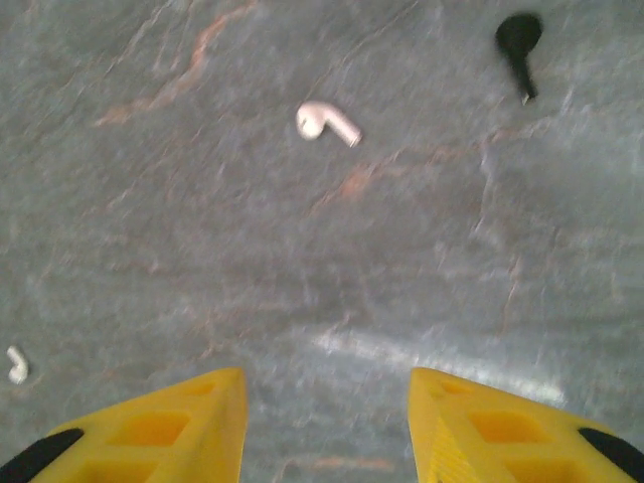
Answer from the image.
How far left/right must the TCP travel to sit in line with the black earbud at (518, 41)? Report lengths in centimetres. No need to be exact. right: 7
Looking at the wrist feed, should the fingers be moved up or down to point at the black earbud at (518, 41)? up
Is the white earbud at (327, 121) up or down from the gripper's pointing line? up
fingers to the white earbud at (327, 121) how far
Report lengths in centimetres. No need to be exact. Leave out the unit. 14
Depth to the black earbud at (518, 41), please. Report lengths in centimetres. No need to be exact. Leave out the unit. 15
